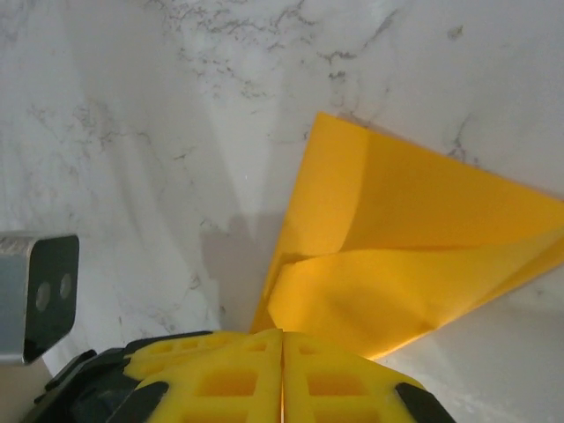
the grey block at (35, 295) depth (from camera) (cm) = 12.0
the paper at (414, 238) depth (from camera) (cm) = 10.7
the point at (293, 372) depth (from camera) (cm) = 6.7
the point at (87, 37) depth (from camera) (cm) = 25.9
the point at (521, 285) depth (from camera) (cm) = 9.3
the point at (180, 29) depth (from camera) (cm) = 18.2
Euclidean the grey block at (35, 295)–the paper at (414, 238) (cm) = 12.9
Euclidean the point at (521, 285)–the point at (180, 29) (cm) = 18.9
